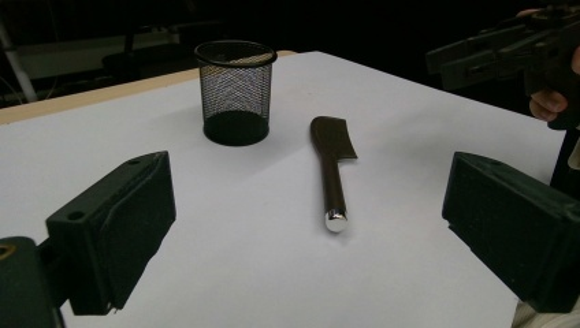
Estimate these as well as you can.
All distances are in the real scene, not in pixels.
The distance from the point at (151, 25) to the point at (86, 69) is 30.7 inches.
Measured from the camera, the point at (338, 78) is 22.9 inches away.
Looking at the point at (281, 163) and the point at (368, 274), the one further back is the point at (281, 163).
The distance from the camera to the point at (106, 40) is 58.1 inches.
